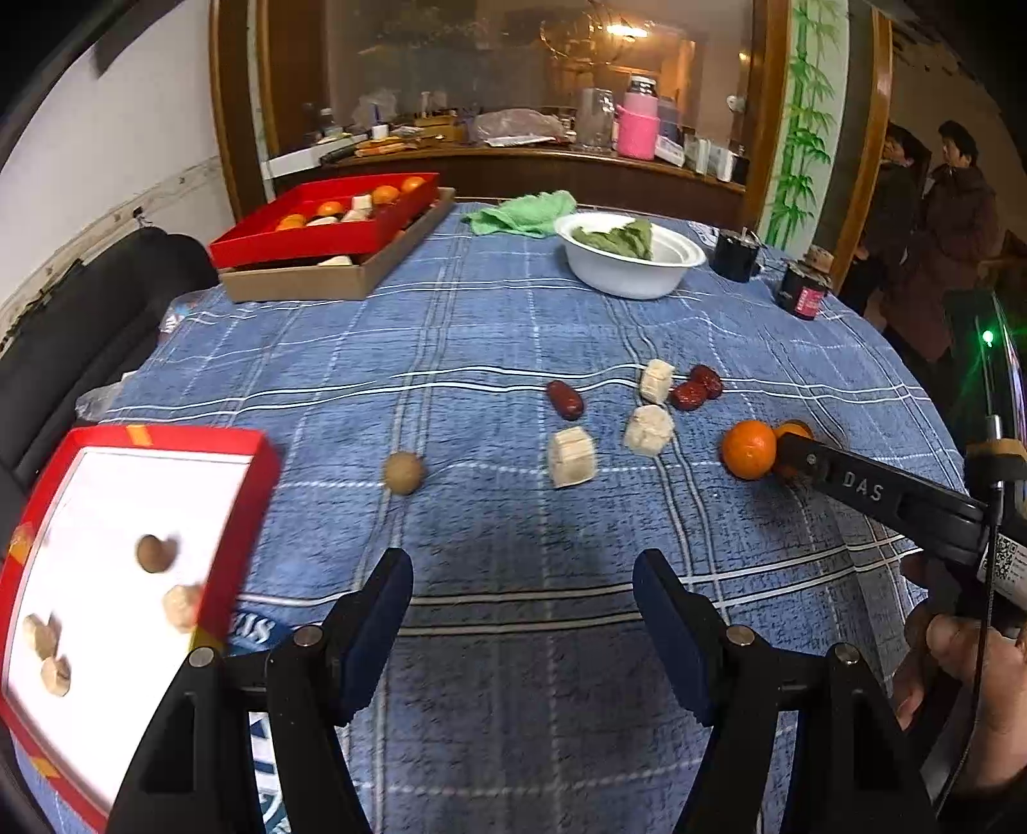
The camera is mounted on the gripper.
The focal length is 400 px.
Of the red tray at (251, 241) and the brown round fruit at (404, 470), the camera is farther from the red tray.
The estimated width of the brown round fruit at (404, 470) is 2 centimetres.
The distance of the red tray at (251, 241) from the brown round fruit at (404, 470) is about 37 centimetres.
